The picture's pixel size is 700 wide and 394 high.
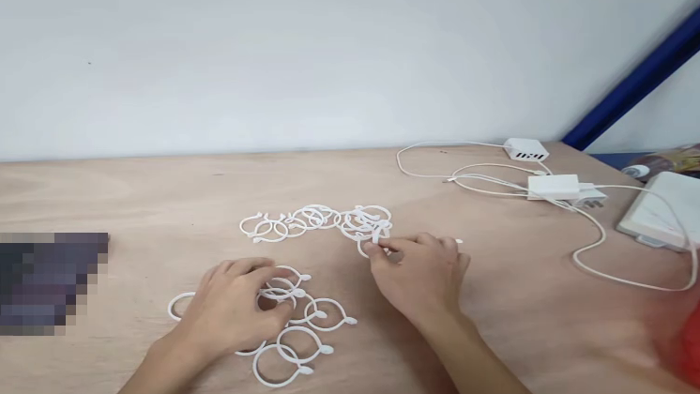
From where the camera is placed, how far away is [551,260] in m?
0.447

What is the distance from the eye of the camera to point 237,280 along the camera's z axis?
0.241m

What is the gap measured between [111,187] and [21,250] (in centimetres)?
18.1

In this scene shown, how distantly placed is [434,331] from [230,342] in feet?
0.564

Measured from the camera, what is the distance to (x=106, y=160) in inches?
18.51

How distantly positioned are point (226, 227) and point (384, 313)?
244mm

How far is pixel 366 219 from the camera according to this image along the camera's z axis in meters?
0.443

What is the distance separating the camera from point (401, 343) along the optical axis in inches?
11.77

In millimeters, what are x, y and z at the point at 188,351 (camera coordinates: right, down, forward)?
(-117, 153, 180)

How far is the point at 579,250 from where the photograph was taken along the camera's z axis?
473mm

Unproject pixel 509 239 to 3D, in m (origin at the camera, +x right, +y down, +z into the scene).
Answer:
(0.206, 0.080, 0.472)

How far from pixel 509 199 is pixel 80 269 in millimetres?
653

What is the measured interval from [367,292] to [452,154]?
1.460 feet

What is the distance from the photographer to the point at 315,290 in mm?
326

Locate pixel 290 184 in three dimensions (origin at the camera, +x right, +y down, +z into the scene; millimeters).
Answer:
(-106, -29, 502)

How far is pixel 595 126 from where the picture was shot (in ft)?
2.496

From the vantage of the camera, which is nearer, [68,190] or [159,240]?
[159,240]

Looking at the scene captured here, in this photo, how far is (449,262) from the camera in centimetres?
30.7

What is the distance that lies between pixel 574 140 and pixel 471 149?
237 millimetres
